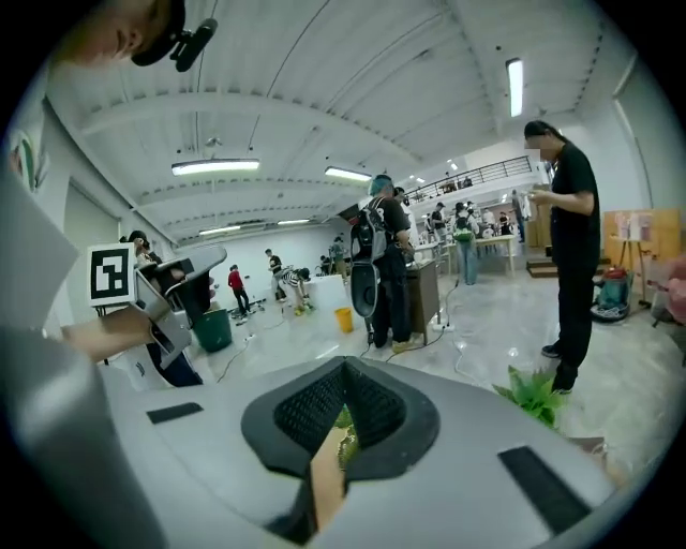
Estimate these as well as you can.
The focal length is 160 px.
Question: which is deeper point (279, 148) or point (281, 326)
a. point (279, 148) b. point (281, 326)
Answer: b. point (281, 326)

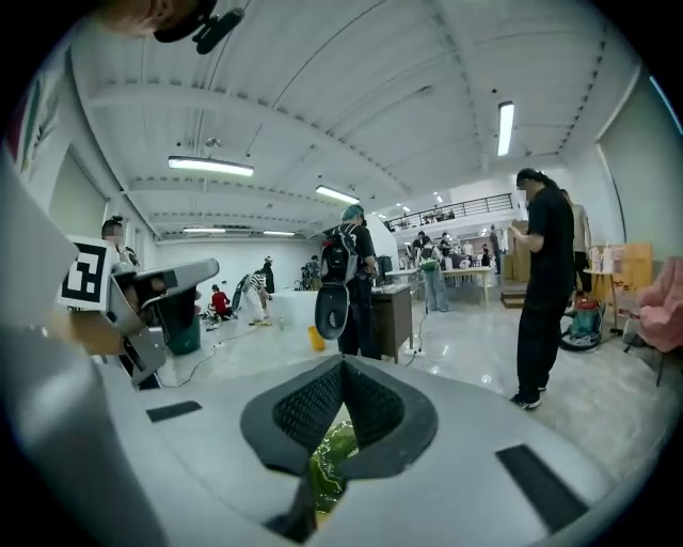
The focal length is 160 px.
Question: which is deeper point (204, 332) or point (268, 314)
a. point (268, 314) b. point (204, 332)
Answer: a. point (268, 314)

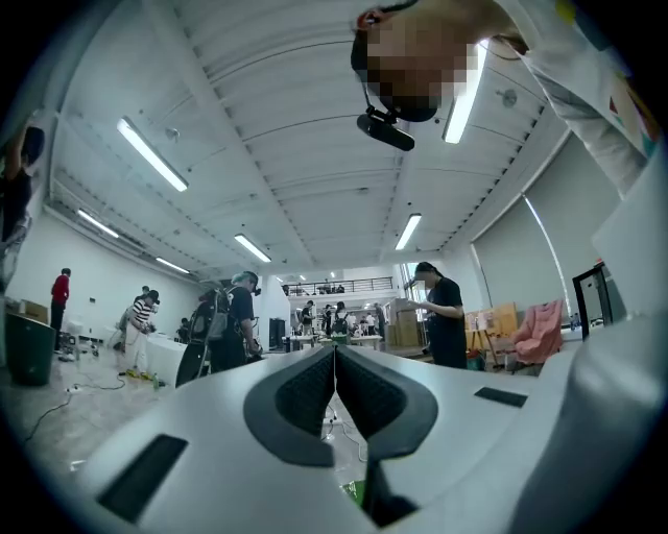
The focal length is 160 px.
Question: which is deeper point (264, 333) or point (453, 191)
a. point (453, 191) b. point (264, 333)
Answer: b. point (264, 333)

